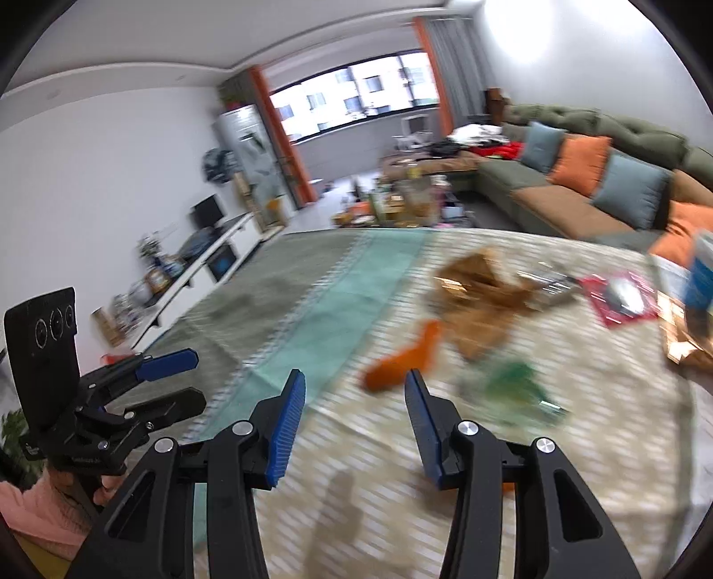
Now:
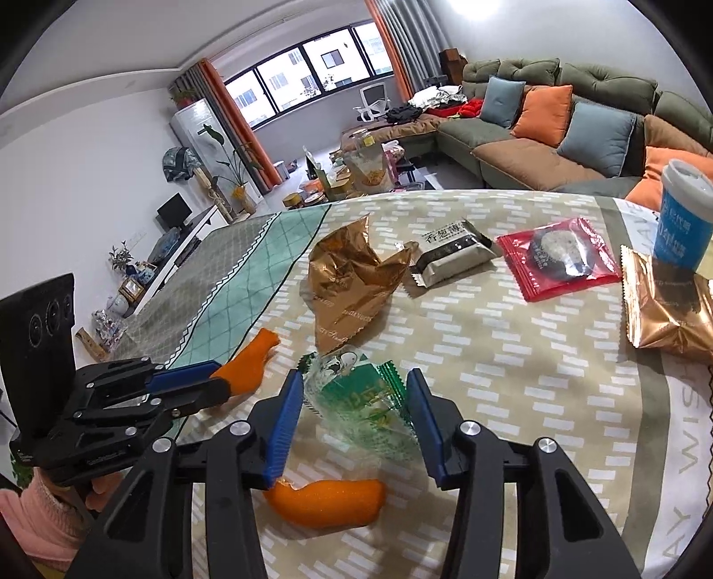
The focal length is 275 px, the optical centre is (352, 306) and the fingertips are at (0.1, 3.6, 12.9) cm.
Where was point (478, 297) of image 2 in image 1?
[574, 322]
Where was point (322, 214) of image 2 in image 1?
[422, 238]
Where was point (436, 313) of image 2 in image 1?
[548, 332]
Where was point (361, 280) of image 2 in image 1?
[487, 300]
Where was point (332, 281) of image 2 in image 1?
[465, 298]
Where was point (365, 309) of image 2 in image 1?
[498, 323]
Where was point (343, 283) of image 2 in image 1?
[475, 301]
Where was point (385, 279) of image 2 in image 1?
[511, 301]
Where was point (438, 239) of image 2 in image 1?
[538, 275]
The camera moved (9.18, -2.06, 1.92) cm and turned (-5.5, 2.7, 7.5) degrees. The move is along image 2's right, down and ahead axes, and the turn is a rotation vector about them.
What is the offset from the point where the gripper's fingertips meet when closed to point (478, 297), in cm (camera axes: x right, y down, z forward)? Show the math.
Match in image 1: (574, 322)
Lens distortion: too large to triangulate
Depth by eye: about 15.3 cm
Right of the camera: about 7.6 cm
Down from the camera: about -0.6 cm
Offset = (right, down, depth) - fingertips = (7.6, -0.6, 15.3) - (0.1, 3.6, 12.9) = (7.5, -4.2, 2.4) cm
Between the fingers? no
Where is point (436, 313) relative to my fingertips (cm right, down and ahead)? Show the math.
Match in image 1: (548, 332)
Lens distortion: too large to triangulate
Depth by eye: about 15.7 cm
Right of the camera: about 5.0 cm
Down from the camera: about 0.4 cm
Offset = (right, down, depth) - fingertips = (5.0, 0.4, 15.7) - (0.1, 3.6, 12.9) = (4.9, -3.2, 2.8) cm
Between the fingers? no
